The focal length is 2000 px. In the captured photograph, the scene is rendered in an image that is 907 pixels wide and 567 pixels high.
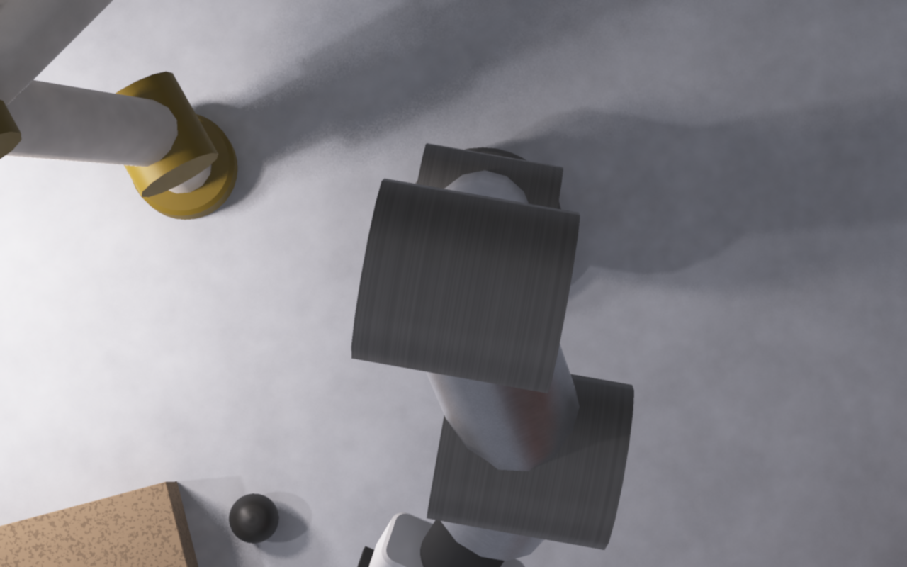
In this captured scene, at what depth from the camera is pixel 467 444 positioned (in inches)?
48.16

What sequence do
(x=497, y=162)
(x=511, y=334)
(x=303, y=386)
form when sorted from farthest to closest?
(x=303, y=386)
(x=497, y=162)
(x=511, y=334)

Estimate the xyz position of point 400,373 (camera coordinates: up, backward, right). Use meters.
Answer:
(-0.079, -1.744, -0.047)

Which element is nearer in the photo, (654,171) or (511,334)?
(511,334)

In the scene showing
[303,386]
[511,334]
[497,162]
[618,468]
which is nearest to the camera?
[511,334]

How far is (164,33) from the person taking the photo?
5.819 feet

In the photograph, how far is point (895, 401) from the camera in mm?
1742

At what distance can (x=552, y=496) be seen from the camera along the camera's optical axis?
1.231 meters

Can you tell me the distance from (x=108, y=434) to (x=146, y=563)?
13.6 cm

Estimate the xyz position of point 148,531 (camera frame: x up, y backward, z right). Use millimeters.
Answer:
(-206, -1664, -254)

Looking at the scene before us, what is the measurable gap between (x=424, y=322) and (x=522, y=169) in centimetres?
53.6

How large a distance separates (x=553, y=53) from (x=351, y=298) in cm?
28.2

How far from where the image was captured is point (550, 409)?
120.2 centimetres

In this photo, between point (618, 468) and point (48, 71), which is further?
point (48, 71)

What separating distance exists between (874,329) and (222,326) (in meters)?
0.570

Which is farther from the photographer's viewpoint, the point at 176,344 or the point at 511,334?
the point at 176,344

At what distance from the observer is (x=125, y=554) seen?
5.452 ft

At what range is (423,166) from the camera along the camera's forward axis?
5.315 feet

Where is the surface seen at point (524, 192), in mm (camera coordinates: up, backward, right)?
(74, -1615, 58)

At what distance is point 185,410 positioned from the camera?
174.1cm

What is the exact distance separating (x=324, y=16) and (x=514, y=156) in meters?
0.215

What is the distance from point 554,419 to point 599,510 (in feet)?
0.225

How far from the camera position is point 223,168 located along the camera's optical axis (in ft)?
5.664
